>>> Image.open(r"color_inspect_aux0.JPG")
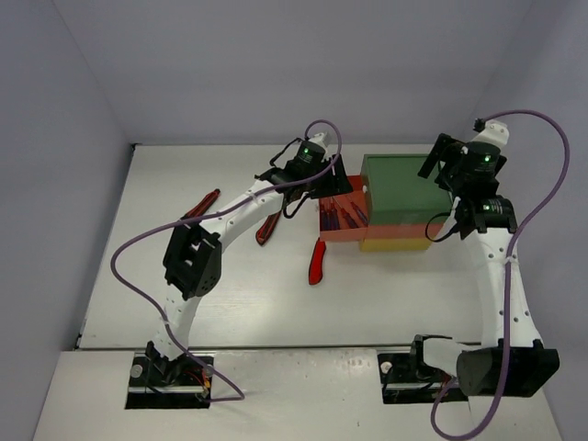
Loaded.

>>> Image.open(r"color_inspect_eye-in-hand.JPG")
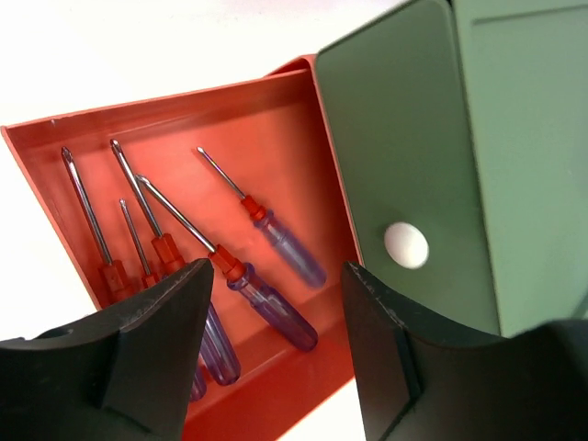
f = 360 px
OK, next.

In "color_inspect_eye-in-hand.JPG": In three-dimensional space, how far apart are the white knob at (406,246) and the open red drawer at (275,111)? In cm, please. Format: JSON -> {"answer_cm": 13}
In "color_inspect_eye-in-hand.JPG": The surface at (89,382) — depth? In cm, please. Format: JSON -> {"answer_cm": 6}
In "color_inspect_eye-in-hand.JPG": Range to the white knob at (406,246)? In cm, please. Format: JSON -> {"answer_cm": 16}
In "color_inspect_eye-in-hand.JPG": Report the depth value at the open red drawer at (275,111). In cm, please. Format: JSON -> {"answer_cm": 24}
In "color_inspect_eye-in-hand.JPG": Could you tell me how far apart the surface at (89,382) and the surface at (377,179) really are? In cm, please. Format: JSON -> {"answer_cm": 14}
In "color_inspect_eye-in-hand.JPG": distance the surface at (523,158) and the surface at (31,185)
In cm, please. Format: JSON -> {"answer_cm": 19}
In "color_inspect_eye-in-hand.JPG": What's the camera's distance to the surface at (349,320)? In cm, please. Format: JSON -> {"answer_cm": 14}
